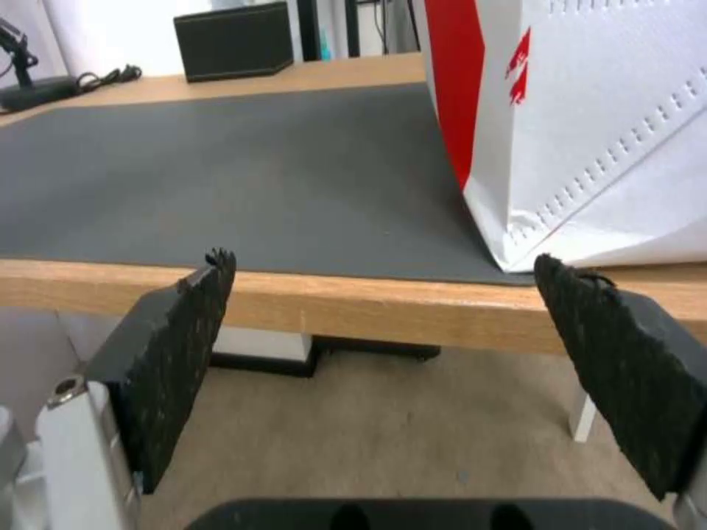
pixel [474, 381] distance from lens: 117.7 centimeters.
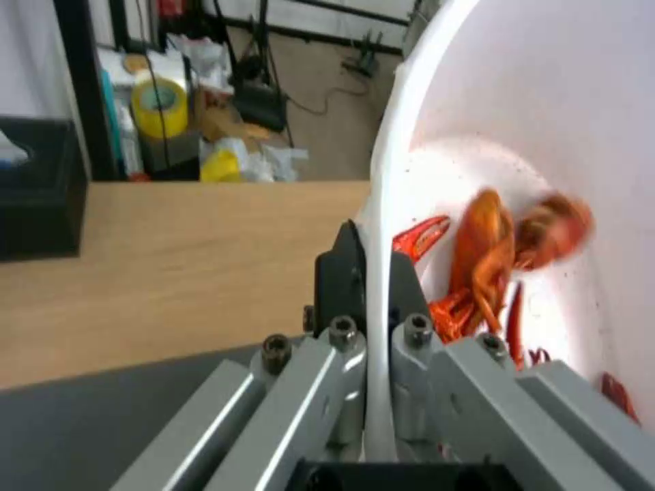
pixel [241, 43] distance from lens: 246.7 centimeters.
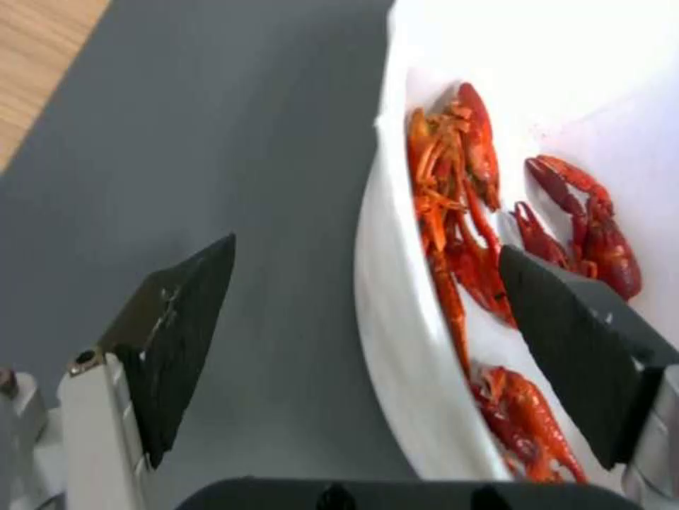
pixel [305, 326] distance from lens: 18.0 centimeters.
